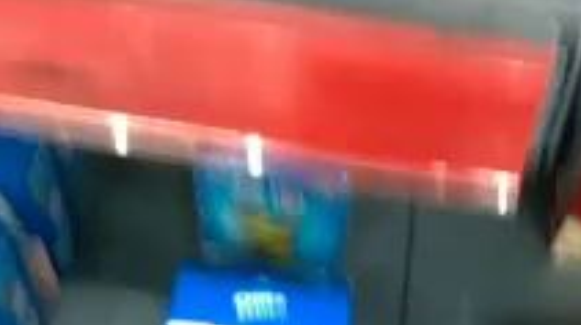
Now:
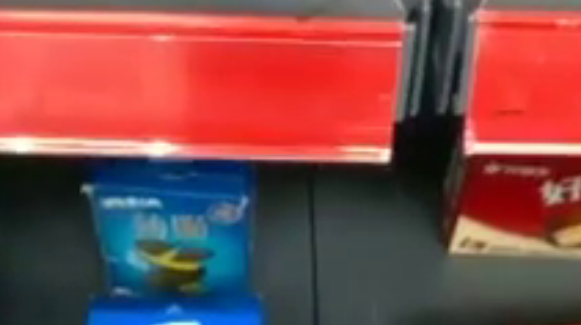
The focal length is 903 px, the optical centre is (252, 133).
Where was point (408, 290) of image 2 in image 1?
[504, 287]
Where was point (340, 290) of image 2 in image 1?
[432, 275]
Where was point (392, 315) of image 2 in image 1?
[483, 310]
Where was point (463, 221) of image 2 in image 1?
[571, 224]
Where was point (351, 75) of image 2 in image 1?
[489, 93]
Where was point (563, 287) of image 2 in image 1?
out of view
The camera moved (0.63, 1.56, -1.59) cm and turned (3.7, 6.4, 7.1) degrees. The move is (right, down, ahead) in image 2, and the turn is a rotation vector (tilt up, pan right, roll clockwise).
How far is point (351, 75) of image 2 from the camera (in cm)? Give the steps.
In image 1: (489, 93)
Lens distortion: small
With the camera's turn undone = (489, 93) rotated by (-3.7, -6.4, -7.1) degrees = (381, 129)
Parallax in y = 129 - 75 = 54 px
Pixels from centre = 129 - 133 = -4 px
Depth = (focal length * move down - pixels from centre * move ahead) / parallax = (903 * 1.56 - (-4) * (-1.59)) / 54 = (1408.68 - 6.36) / 54 = 1402.32 / 54 = 26.0 cm
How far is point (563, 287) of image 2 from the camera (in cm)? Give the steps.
In image 1: out of view, so can't triangulate
Depth by eye ≈ 65.8 cm
